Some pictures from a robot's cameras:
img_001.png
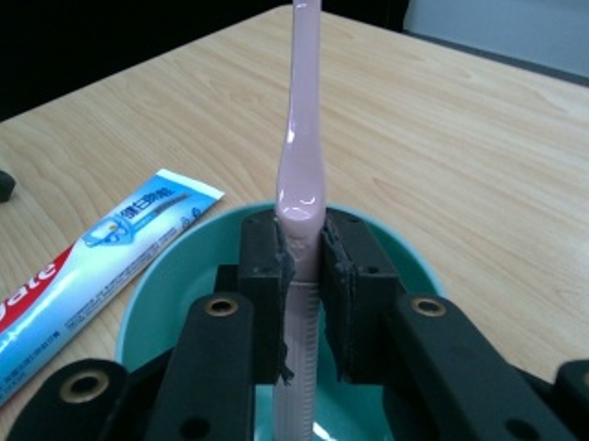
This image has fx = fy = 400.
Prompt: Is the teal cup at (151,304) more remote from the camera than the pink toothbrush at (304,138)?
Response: Yes.

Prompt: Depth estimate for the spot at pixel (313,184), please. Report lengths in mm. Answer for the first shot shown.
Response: 86mm.

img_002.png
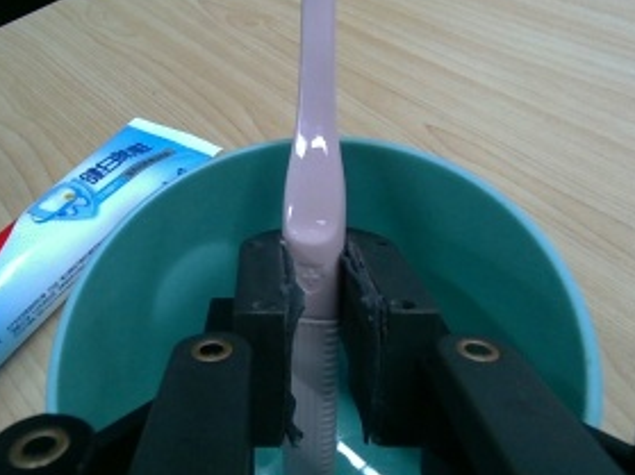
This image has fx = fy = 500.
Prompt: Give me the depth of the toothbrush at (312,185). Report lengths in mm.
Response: 86mm.

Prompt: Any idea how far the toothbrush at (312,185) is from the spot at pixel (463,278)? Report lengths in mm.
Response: 45mm.

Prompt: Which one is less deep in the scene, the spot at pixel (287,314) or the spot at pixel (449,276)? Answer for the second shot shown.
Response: The spot at pixel (287,314).

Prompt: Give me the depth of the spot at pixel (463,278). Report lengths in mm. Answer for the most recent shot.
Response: 111mm.

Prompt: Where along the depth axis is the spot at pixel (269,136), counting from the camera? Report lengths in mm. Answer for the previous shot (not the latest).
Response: 332mm.

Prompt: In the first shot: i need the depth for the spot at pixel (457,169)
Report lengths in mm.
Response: 291mm.

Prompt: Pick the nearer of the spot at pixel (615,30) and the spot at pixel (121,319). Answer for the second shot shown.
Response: The spot at pixel (121,319).

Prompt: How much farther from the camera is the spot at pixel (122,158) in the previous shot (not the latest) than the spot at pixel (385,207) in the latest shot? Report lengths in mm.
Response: 226mm.

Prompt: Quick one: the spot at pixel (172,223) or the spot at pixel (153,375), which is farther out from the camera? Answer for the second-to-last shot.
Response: The spot at pixel (172,223).

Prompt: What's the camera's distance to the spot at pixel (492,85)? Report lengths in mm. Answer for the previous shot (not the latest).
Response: 365mm.

